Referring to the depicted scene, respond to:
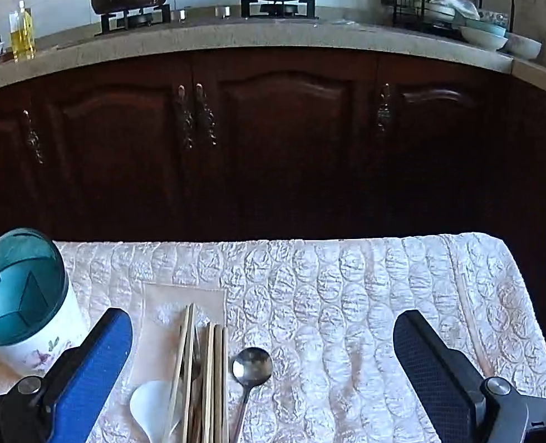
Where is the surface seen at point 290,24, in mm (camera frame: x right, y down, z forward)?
(37, -386, 595)

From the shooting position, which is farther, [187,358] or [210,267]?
[210,267]

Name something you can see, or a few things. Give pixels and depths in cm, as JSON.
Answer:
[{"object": "tabletop", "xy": [393, 298], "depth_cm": 37.7}]

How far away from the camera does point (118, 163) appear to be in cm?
75.1

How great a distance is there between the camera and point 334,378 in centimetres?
32.3

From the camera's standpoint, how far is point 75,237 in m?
0.86

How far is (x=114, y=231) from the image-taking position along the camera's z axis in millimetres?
860

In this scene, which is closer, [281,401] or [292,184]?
[281,401]

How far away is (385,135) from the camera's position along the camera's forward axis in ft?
2.54

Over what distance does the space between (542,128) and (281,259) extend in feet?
2.31

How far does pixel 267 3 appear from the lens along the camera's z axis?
0.83 m

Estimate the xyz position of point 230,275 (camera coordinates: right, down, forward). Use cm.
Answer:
(-4.8, 6.3, 38.9)

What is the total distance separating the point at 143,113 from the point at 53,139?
0.24 m

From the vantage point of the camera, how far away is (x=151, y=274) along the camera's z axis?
0.39 metres

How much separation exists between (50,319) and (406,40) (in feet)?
2.53

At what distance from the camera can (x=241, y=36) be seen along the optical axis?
0.60 m

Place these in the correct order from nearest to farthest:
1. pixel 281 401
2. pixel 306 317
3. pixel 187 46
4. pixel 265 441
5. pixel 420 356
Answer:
1. pixel 420 356
2. pixel 265 441
3. pixel 281 401
4. pixel 306 317
5. pixel 187 46

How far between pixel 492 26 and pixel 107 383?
118.9 cm
